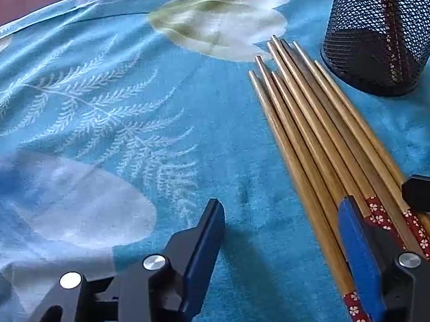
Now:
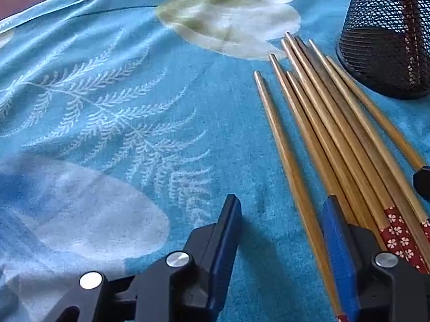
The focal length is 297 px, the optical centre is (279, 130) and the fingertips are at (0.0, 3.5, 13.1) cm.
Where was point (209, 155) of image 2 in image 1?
[196, 150]
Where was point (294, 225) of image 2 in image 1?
[276, 214]
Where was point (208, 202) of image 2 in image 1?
[193, 192]
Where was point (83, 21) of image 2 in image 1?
[79, 27]
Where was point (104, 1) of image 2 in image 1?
[98, 9]
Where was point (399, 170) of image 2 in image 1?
[382, 166]
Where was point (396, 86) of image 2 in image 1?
[378, 84]
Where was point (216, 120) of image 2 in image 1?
[203, 117]
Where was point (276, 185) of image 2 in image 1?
[259, 177]
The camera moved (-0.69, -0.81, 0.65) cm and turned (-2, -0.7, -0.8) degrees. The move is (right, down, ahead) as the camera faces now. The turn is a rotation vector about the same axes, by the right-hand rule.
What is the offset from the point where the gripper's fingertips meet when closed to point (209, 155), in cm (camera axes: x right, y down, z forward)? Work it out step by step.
Same point in image 1: (196, 150)
Lens distortion: small
Without the rotation = (196, 150) rotated by (2, 0.7, 0.8) degrees = (200, 138)
Parallax in y = 138 - 155 = -17 px
Pixels from centre = 138 - 130 = 8 px
Depth = (focal length × move down - pixels from centre × move ahead) / parallax = (297 × (-0.81) - 8 × 0.65) / (-17) = (-240.57 - 5.2) / (-17) = -245.77 / (-17) = 14.5 cm
Right of the camera = (x - centre x) × depth / focal length = (209 - 279) × 14.5 / 297 = -3.4 cm
Down from the camera = (y - centre y) × depth / focal length = (155 - 130) × 14.5 / 297 = 1.2 cm
From the fingertips = (right, down, depth) - fingertips = (-3.4, 1.2, 14.5) - (0.0, 3.5, 13.1) = (-3.4, -2.3, 1.4) cm
Would the fingertips close on that exact spot? no
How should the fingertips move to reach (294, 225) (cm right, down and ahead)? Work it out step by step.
Same point in image 1: (276, 214)
Lens distortion: small
Without the rotation = (276, 214) rotated by (2, 0.7, 0.8) degrees = (279, 203)
Parallax in y = 203 - 225 = -22 px
Pixels from centre = 203 - 130 = 73 px
Depth = (focal length × move down - pixels from centre × move ahead) / parallax = (297 × (-0.81) - 73 × 0.65) / (-22) = (-240.57 - 47.45) / (-22) = -288.02 / (-22) = 13.1 cm
Right of the camera ≈ 0.7 cm
Down from the camera ≈ 4.4 cm
From the fingertips = (right, down, depth) - fingertips = (0.7, 4.4, 13.1) - (0.0, 3.5, 13.1) = (0.7, 0.9, 0.0) cm
Would the fingertips close on that exact spot? yes
